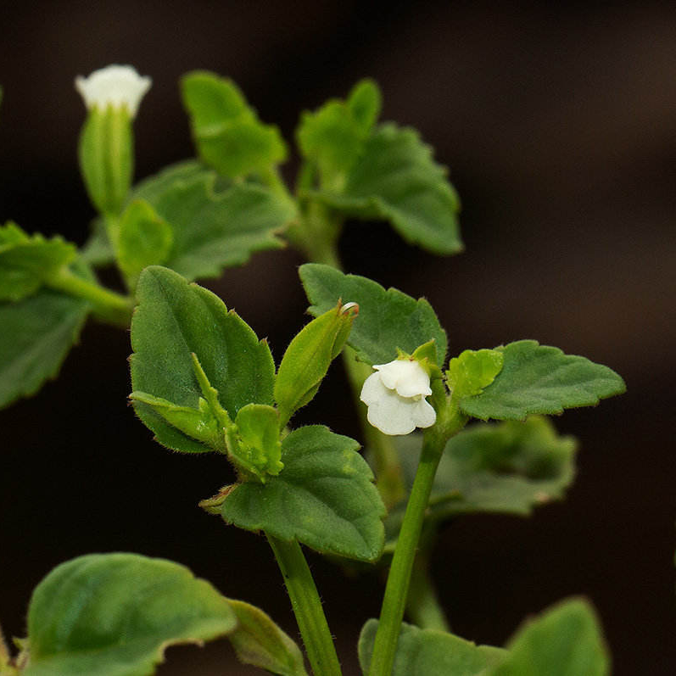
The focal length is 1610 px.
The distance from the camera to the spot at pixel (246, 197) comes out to 171 mm.
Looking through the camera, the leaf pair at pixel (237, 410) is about 127 mm away.
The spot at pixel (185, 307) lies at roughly 127 mm from the camera.
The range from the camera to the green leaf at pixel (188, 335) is 127 mm.
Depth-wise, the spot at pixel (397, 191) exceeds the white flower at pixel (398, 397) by 60 mm.
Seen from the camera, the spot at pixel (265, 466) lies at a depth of 123 mm.
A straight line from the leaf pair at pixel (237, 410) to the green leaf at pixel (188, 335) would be 7 mm long.
